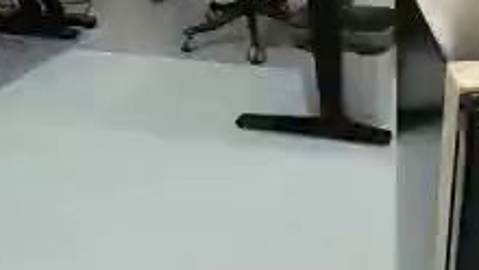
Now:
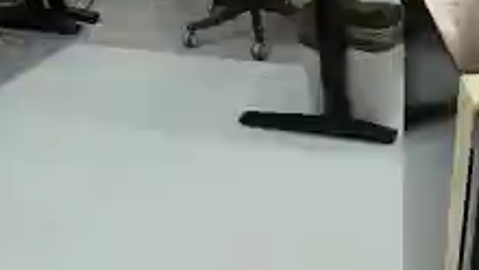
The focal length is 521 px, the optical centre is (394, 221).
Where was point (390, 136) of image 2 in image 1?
[385, 137]
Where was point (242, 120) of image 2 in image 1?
[238, 123]
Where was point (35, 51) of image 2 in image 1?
[34, 55]
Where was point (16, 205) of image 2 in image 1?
[14, 206]
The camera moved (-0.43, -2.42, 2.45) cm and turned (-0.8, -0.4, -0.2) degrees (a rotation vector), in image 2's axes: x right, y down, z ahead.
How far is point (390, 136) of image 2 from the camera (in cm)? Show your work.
Match in image 1: (385, 137)
Lens distortion: small
Corrected for the turn = (385, 137) rotated by (0.8, 0.4, 0.2) degrees = (389, 130)
Shift in y = 130 - 136 = -6 px, too small to triangulate
Depth by eye ≈ 174.5 cm
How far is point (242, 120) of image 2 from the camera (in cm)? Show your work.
Match in image 1: (238, 123)
Lens distortion: small
Corrected for the turn = (238, 123) rotated by (0.8, 0.4, 0.2) degrees = (242, 115)
Shift in y = 115 - 120 = -5 px, too small to triangulate
Depth by eye ≈ 189.5 cm
